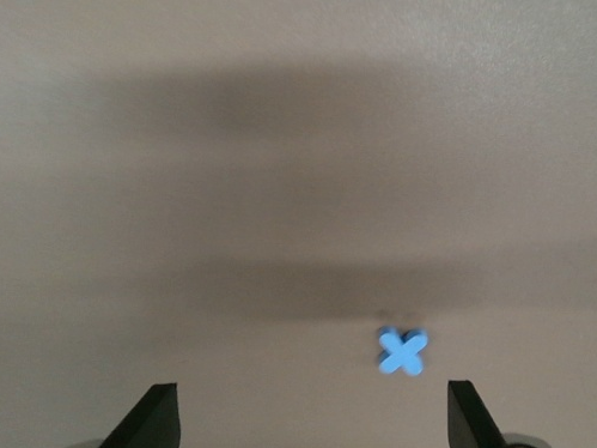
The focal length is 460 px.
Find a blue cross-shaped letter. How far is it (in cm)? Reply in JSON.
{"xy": [402, 351], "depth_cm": 24.1}
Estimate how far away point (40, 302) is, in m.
0.254
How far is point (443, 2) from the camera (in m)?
0.197
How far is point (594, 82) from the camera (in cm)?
20.3
